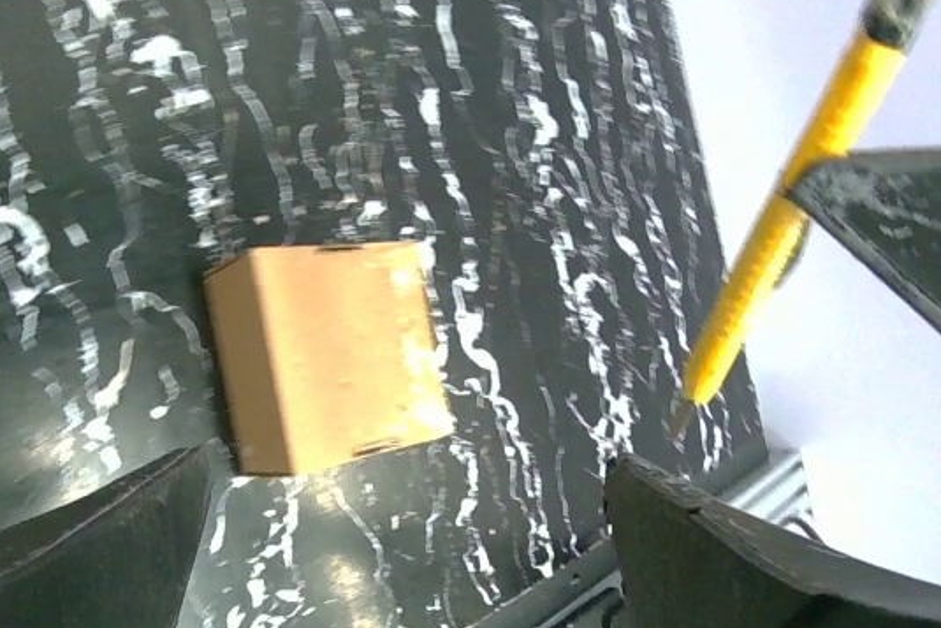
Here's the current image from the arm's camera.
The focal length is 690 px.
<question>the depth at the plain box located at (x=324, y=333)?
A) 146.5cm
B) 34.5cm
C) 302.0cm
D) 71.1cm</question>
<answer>B) 34.5cm</answer>
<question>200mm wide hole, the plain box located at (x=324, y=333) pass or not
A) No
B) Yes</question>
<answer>B) Yes</answer>
